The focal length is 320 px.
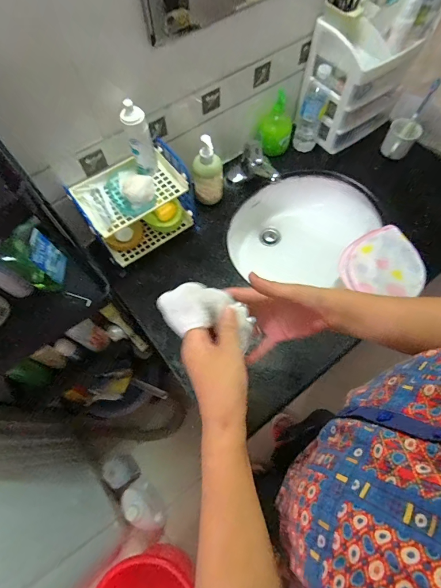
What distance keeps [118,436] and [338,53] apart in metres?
1.418

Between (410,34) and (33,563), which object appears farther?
(410,34)

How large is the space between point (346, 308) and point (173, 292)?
0.728 feet

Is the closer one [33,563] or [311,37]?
[33,563]

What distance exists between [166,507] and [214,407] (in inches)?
46.36

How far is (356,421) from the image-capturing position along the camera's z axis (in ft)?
0.983

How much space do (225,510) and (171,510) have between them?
117.5 cm

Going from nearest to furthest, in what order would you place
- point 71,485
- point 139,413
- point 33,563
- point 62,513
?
point 33,563
point 62,513
point 71,485
point 139,413

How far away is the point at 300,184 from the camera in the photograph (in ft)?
3.148

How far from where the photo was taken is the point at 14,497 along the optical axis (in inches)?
27.71

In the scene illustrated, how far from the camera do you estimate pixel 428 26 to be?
0.737 metres

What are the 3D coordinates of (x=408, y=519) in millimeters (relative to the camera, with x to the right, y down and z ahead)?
(114, 137, 195)

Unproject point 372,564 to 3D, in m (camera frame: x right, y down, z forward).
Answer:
(0.090, 0.160, 0.190)

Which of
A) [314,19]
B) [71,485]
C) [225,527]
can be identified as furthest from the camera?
[71,485]

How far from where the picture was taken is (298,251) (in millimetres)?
1033

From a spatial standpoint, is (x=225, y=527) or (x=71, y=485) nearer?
(x=225, y=527)

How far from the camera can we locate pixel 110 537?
0.967 m

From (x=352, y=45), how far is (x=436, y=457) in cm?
87.9

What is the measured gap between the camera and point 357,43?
2.608 feet

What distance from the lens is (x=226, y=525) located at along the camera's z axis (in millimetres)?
269

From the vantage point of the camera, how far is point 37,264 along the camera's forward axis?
56.6 cm

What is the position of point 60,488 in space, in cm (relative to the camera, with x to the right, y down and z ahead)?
(-43.5, 52.7, 87.2)

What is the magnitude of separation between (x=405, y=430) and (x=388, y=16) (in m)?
0.911
